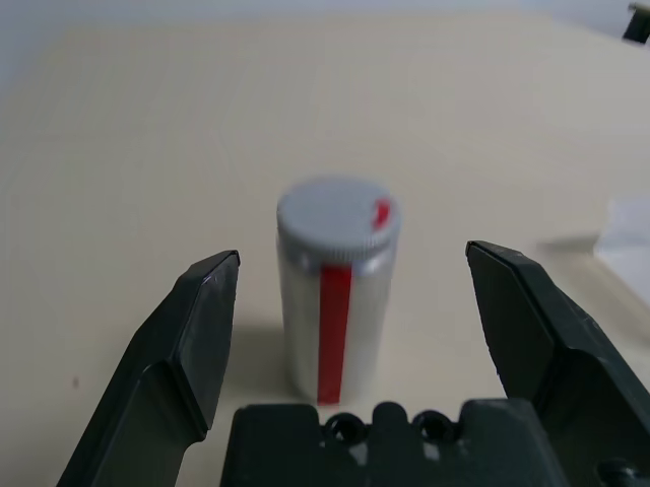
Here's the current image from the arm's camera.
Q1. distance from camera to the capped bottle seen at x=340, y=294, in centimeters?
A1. 15.3

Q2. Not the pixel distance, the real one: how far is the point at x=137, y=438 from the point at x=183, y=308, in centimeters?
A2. 2.7

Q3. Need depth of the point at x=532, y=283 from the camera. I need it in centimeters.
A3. 9.0

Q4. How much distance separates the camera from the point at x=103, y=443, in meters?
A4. 0.062

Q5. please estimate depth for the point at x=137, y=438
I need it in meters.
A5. 0.070

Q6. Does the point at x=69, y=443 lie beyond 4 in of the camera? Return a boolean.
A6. true

